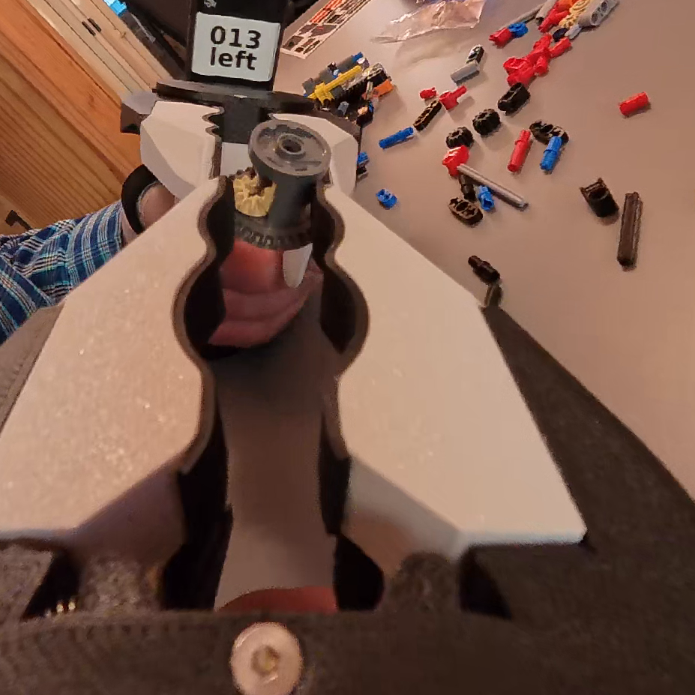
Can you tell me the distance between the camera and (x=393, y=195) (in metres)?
0.320

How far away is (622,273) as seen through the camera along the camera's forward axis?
0.202 metres

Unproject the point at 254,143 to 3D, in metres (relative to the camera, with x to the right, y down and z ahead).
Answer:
(-0.022, -0.049, 0.135)

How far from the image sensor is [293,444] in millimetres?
247

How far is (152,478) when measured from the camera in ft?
0.227

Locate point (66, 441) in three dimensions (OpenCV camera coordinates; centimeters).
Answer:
(-3.4, 1.1, 7.2)

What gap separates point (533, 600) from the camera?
0.214 ft

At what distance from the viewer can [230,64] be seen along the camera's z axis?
0.879ft

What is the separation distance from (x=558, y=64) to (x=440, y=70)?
0.343ft

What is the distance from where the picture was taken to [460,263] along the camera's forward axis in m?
0.252

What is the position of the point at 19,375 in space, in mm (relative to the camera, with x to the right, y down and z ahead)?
(-44, 4, 78)

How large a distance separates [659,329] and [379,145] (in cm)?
23.3

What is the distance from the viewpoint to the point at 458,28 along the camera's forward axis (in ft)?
1.340

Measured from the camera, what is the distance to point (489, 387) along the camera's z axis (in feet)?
0.279
